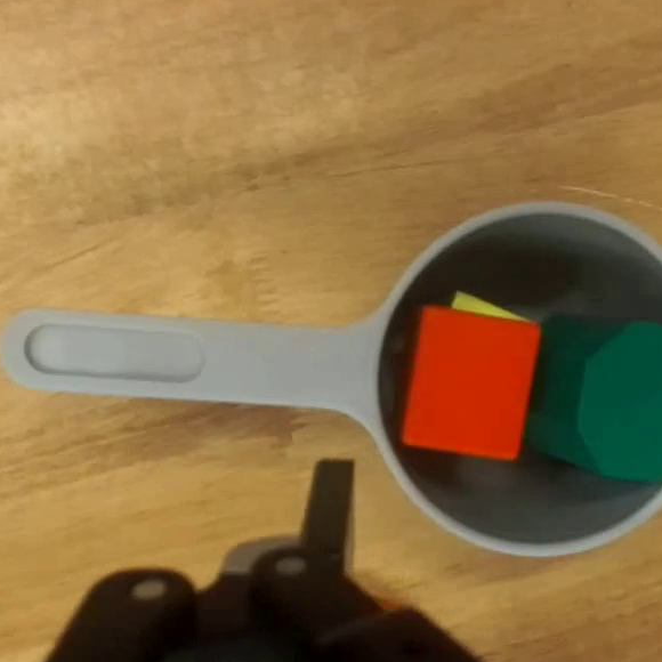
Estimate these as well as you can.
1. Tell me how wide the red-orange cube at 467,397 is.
Somewhere near 2.9 centimetres.
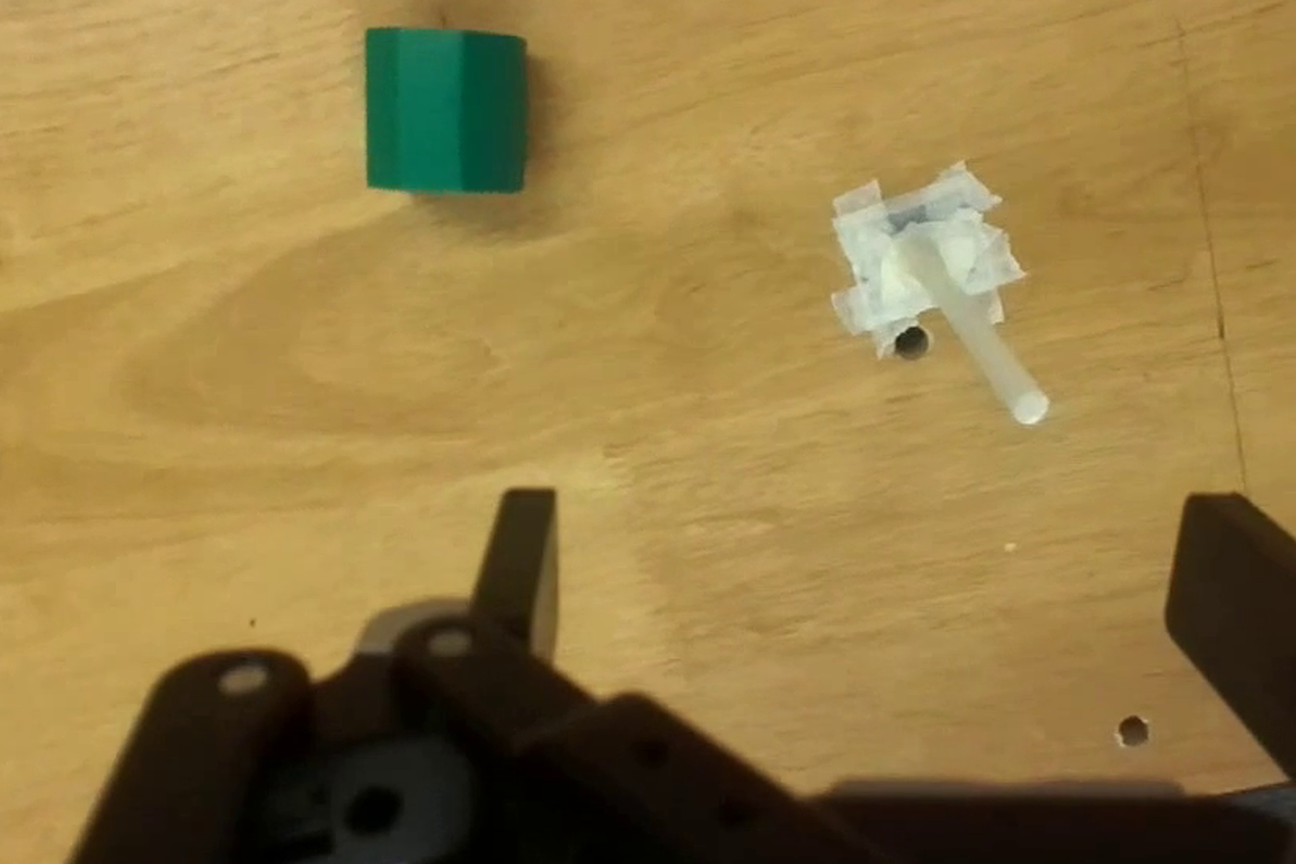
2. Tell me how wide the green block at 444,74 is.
Somewhere near 3.8 centimetres.
